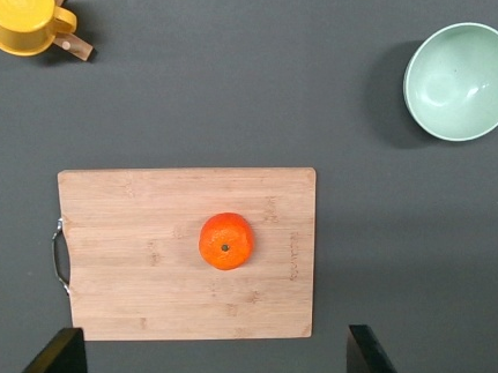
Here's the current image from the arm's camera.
A case fits the wooden cutting board located at 143,284 snugly. Would there be room to spare if the orange located at 225,236 were put in it instead? Answer in JSON. -> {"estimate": "yes"}
Which side of the frame, right or left, is free of the wooden cutting board located at 143,284? Answer in JSON. -> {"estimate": "right"}
If the wooden cutting board located at 143,284 were dragged vertically to the bottom of the photo, would the bottom-left quarter contain it? Answer in JSON. -> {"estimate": "yes"}
